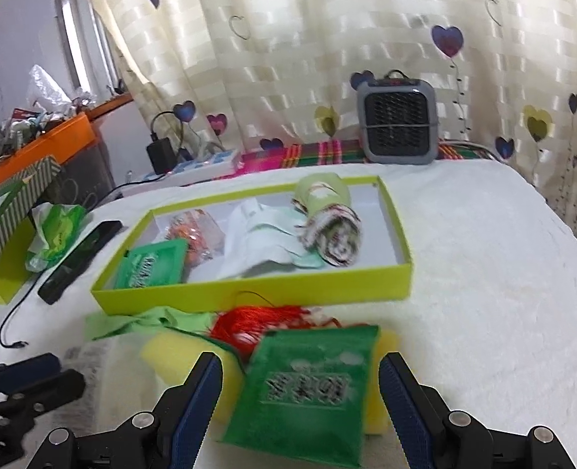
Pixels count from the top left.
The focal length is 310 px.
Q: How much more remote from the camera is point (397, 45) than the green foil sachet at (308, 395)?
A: About 31.7 cm
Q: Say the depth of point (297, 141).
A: About 60.2 cm
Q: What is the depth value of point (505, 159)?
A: About 47.1 cm
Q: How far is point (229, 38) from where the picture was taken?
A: About 45.8 cm
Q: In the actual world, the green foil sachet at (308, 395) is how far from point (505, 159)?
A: About 57.5 cm
